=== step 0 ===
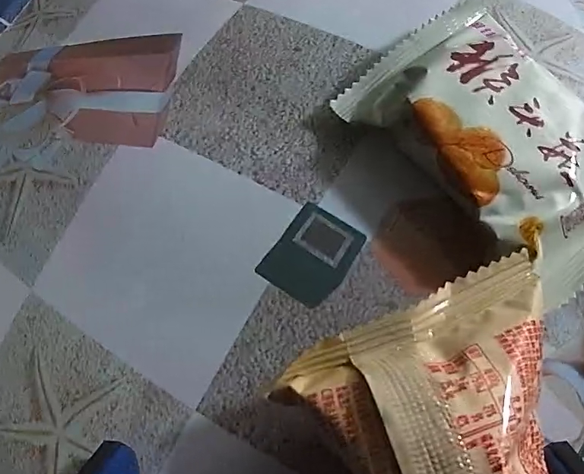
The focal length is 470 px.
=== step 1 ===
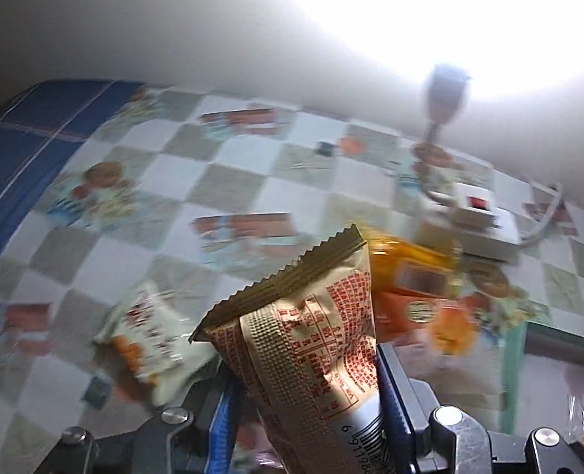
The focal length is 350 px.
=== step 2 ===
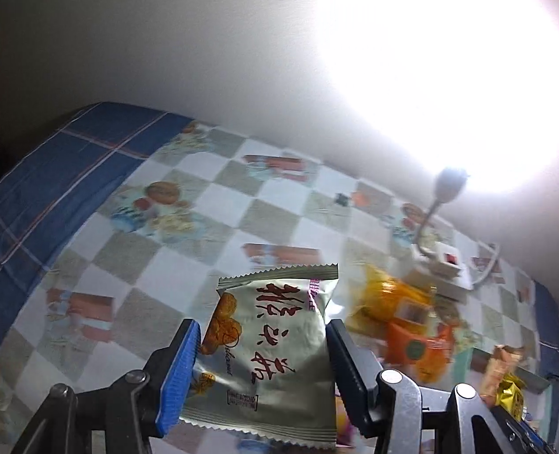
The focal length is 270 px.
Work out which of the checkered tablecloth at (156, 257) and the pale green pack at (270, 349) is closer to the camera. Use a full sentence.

Between the checkered tablecloth at (156, 257) and the pale green pack at (270, 349), the one that comes first in depth is the pale green pack.

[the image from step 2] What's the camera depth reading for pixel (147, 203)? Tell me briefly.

The range from the camera to pixel (147, 203) is 12.6 inches.

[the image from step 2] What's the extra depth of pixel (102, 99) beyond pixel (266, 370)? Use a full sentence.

From the viewpoint, pixel (102, 99) is farther than pixel (266, 370) by approximately 15.2 inches.

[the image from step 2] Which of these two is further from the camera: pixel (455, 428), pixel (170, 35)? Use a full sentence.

Of the two, pixel (455, 428) and pixel (170, 35), the farther is pixel (170, 35).

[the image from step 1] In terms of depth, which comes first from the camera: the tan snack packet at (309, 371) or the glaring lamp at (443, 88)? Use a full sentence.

In the depth comparison of the tan snack packet at (309, 371) and the glaring lamp at (443, 88), the closer one is the tan snack packet.

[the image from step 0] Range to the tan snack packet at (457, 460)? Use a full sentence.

From the lens, the tan snack packet at (457, 460) is about 2.7 inches away.

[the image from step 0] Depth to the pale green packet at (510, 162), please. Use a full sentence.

The distance from the camera to the pale green packet at (510, 162) is 4.2 inches.

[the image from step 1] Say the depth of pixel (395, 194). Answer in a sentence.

The distance from the camera to pixel (395, 194) comes out to 14.0 inches.

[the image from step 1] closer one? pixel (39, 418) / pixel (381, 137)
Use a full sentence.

From the camera's viewpoint, the closer of pixel (39, 418) and pixel (381, 137) is pixel (39, 418).

